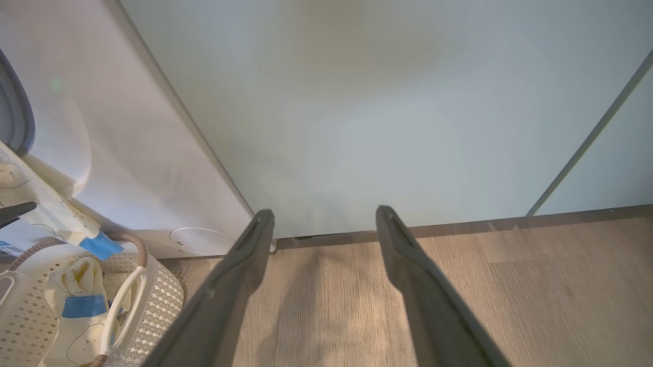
- How far from the spot at (155, 266) is the white washing machine at (102, 127)? No need to be exact. Tell me briefly.
- Estimated: 24 cm.
- So is the spot at (233, 148) further from the camera than 13 cm, would you say? True or false?
- True.
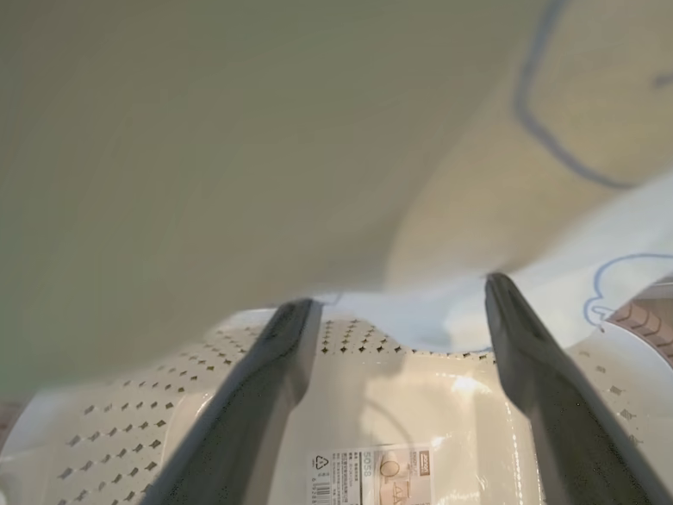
- How far from the spot at (370, 484) is the spot at (625, 376)? No need to be exact. Tell me briefly.
- Estimated: 18 cm.
- So is the spot at (370, 484) further from the camera than 20 cm, would you say? True or false?
- True.
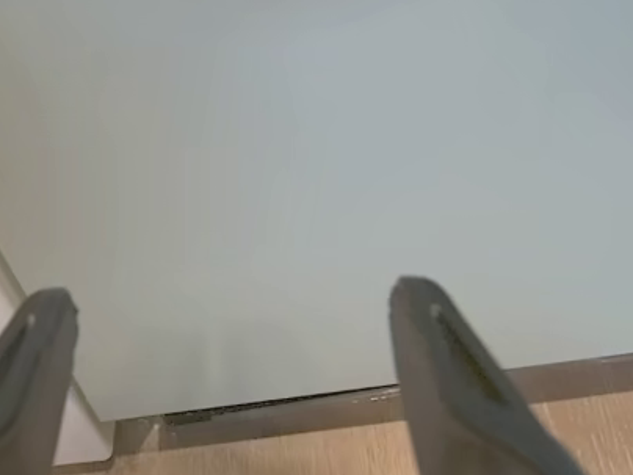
- How far from the spot at (325, 168) is the spot at (484, 215)? No need to be exact. Tell me briefly.
- Estimated: 8 cm.
- So is the spot at (417, 378) further from the camera than 3.8 cm, would you say? True or false?
- True.
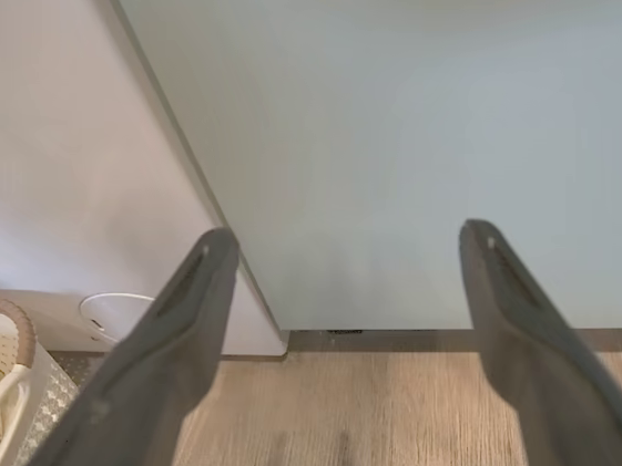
- How far from the washing machine at (10, 105) is the flat pale green cabinet door at (585, 52)? No need to be exact. Tell me briefly.
- Estimated: 29 cm.
- So is the washing machine at (10, 105) further from the camera than 20 cm, would you say? True or false?
- True.
